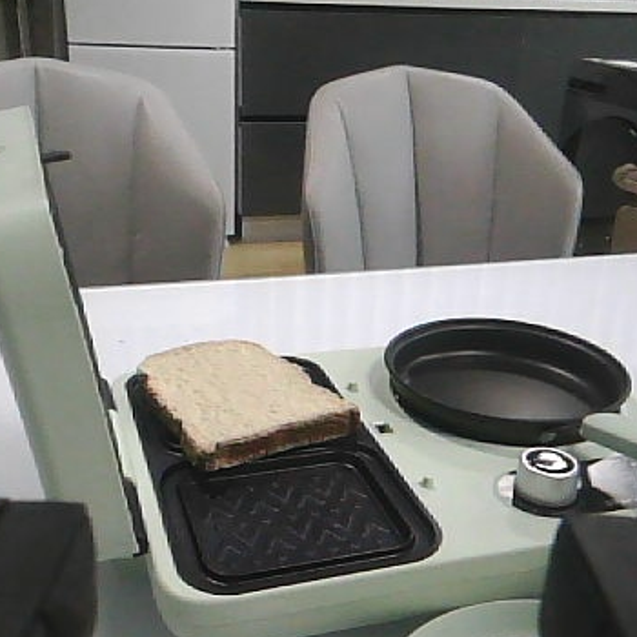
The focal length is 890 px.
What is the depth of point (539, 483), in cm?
48.0
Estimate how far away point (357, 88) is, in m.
1.403
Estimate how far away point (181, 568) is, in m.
0.425
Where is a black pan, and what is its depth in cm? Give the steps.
Location: (505, 383)
Opposite edges: (390, 381), (630, 381)
Size in pixels = 630 - 390 = 240 px
Real size ≈ 16.7 cm
Distance = focal length * real size / size in pixels = 890 * 16.7 / 240 = 61.9 cm
